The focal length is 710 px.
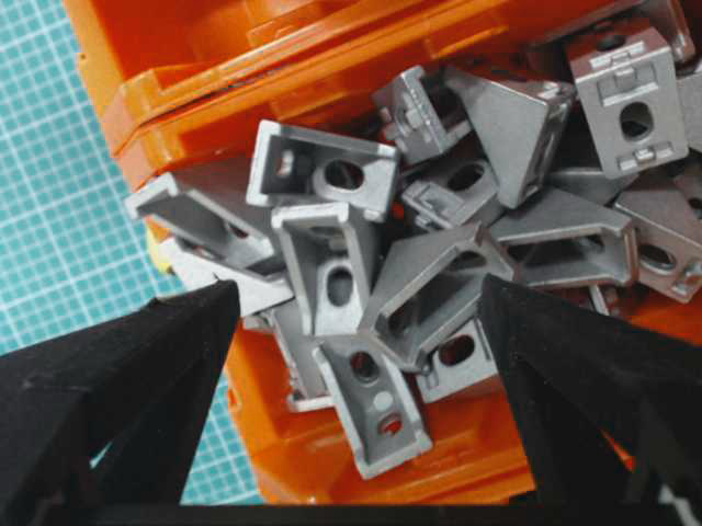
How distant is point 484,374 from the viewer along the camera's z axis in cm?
17.7

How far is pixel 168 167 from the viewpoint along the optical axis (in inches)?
6.81

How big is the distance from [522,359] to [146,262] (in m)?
0.364

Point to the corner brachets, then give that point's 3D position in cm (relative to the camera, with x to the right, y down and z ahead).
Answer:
(440, 264), at (2.3, -0.2, 17.2)

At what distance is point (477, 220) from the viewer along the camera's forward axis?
7.25 inches

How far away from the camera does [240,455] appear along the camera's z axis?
47.2 cm

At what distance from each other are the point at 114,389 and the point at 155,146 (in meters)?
0.088

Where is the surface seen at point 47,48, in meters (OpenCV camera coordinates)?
(-0.181, -0.136, 0.431)

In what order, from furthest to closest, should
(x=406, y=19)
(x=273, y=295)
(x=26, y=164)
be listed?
1. (x=26, y=164)
2. (x=273, y=295)
3. (x=406, y=19)

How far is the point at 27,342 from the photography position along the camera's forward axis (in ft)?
1.549

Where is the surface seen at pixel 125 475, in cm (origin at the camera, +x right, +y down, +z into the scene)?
(-3.7, 3.4, 11.9)

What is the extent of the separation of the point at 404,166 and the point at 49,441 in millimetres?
129

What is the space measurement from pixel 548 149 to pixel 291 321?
81 millimetres

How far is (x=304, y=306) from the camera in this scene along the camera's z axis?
0.187m

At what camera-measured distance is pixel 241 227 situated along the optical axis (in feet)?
0.610

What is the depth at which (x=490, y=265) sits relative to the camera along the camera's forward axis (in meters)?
0.180

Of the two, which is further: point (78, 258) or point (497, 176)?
point (78, 258)
